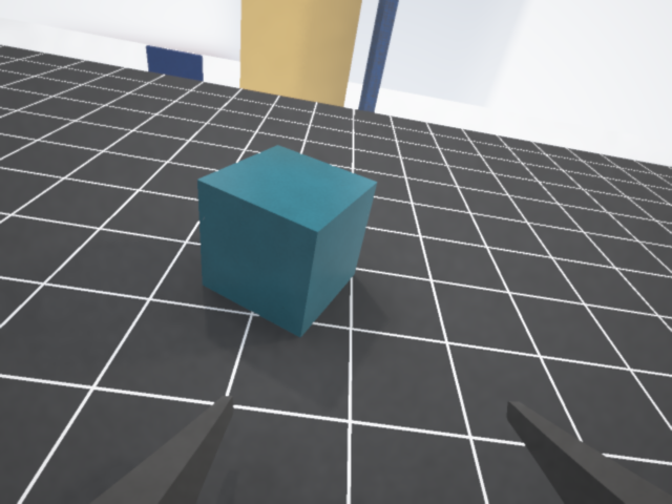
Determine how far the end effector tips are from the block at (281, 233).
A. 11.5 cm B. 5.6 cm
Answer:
B
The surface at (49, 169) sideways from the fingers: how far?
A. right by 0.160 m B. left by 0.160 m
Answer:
B
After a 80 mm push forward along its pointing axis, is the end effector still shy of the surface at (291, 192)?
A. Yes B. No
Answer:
B
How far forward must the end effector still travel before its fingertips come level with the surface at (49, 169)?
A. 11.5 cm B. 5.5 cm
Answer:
A
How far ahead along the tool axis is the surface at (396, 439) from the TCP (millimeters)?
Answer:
13 mm
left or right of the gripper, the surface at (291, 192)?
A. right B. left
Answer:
B
